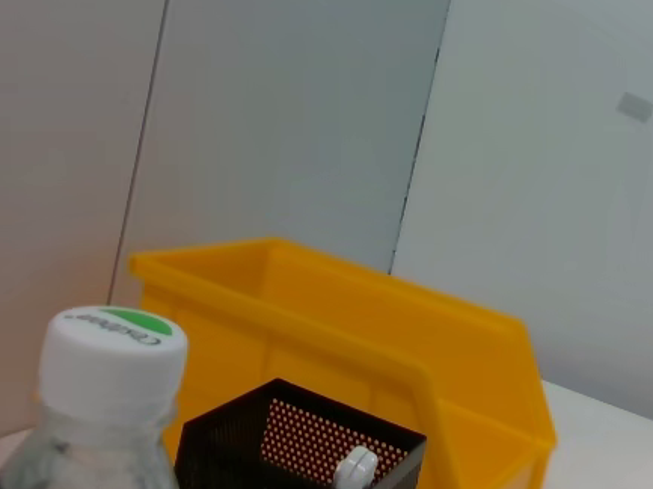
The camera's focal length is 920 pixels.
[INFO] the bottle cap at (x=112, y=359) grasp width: 0.031 m
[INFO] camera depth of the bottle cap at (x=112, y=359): 0.203 m
